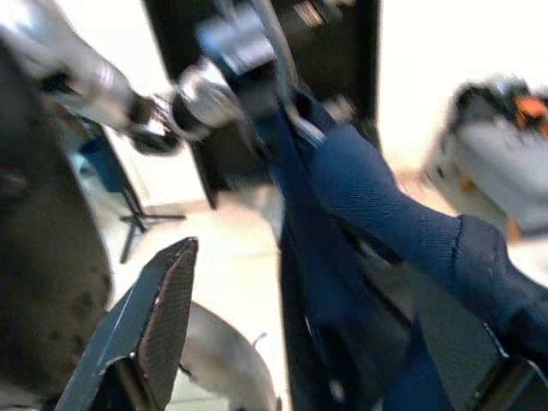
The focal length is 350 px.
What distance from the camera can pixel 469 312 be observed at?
80 millimetres

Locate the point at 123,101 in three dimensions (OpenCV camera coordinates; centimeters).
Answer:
(-16.5, -10.7, 37.7)

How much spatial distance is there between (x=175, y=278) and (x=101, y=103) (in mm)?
331

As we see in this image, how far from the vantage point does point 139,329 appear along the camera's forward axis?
7.1cm

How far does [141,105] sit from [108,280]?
0.655ft

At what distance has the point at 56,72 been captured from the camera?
0.309 meters

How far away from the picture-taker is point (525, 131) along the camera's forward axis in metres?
1.034

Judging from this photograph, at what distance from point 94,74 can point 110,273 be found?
7.66 inches

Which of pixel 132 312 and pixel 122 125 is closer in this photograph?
pixel 132 312

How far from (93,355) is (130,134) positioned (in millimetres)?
383

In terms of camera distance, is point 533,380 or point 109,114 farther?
point 109,114

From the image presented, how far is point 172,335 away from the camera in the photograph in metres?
0.083

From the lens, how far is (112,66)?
0.364 metres

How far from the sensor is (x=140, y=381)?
0.222 ft

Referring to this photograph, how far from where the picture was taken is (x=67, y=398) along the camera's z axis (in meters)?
0.064

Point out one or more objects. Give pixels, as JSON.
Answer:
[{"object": "navy cloth", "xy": [384, 223]}]

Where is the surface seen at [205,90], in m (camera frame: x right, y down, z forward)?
(-0.065, -0.103, 0.326)

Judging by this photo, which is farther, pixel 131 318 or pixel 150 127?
pixel 150 127
